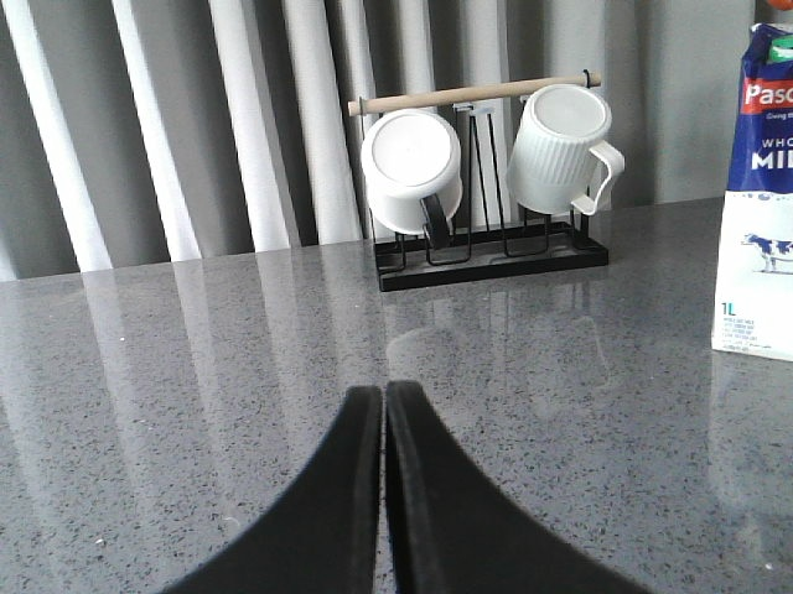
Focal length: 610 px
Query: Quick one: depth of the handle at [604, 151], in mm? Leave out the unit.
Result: 530
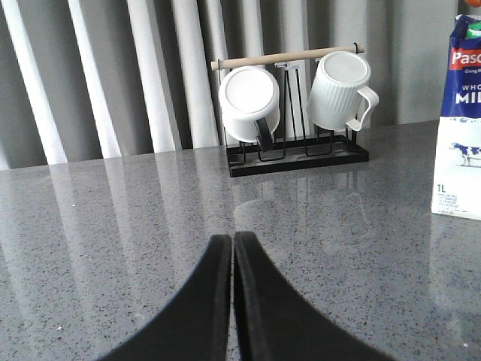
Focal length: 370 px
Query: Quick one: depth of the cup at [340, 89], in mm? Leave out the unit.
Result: 534
